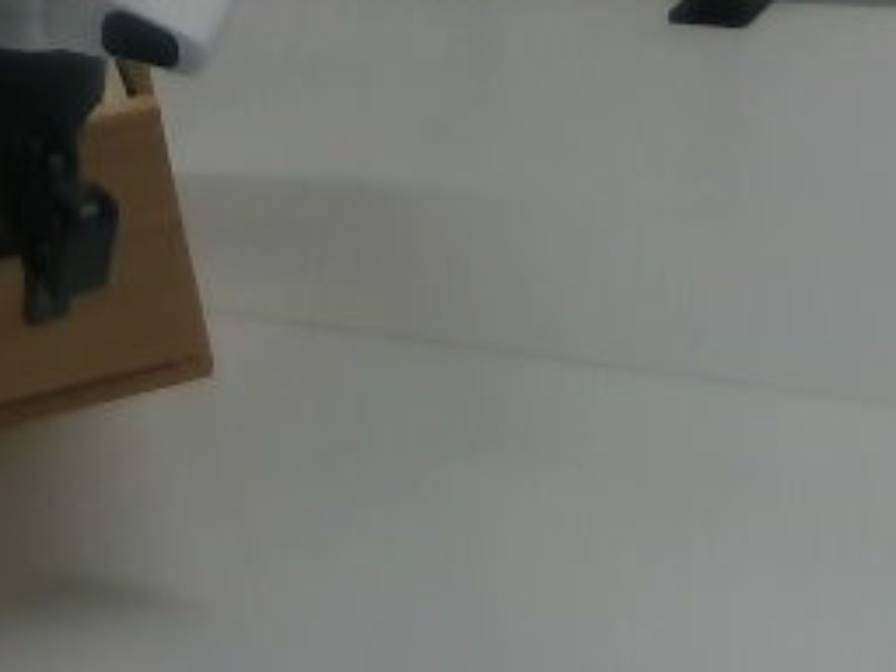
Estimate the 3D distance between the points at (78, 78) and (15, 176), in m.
0.067
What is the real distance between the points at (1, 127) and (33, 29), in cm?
6.3
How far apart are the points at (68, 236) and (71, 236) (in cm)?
0.2
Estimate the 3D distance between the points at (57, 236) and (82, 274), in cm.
3.9
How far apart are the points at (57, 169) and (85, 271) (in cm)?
5.3
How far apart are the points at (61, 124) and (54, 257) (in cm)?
6.1
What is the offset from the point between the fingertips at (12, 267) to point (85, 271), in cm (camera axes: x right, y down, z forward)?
4.6, 0.7, -6.6
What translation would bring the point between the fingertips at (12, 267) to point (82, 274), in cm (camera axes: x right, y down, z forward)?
4.4, 0.9, -6.7
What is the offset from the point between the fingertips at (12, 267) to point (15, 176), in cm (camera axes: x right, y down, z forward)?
1.7, -3.3, -8.4
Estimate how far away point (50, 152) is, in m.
0.918
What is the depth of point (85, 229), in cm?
92.2
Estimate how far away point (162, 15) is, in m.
0.847
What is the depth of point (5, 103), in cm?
89.0
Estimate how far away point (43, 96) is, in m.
0.892
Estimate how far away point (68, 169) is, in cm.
92.7
